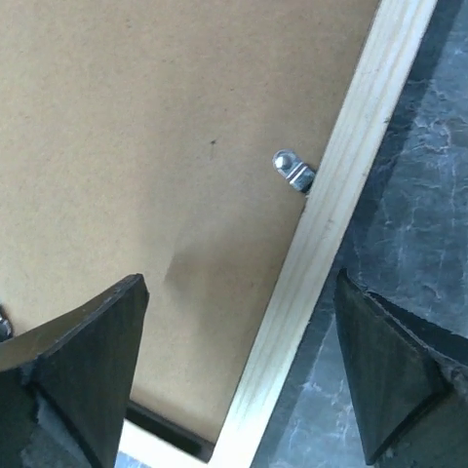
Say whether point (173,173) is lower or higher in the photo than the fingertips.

Point (173,173) is higher in the photo.

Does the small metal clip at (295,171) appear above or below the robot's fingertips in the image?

The small metal clip at (295,171) appears above the robot's fingertips in the image.

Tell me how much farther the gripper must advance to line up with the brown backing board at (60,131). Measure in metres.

Looks like 0.058m.

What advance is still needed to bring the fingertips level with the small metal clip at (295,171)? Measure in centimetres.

About 3.0cm, forward only.

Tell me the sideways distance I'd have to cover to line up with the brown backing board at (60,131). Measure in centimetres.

7.2cm left to line up with the brown backing board at (60,131).

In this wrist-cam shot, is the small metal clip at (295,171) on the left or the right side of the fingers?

Going by the photo, right.

